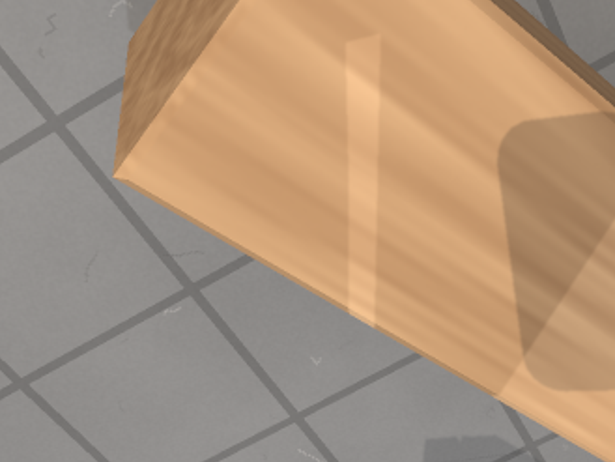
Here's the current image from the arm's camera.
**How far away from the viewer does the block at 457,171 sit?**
Roughly 11.0 cm.

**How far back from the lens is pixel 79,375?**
Roughly 17.6 cm.

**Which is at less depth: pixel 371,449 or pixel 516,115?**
Pixel 516,115.

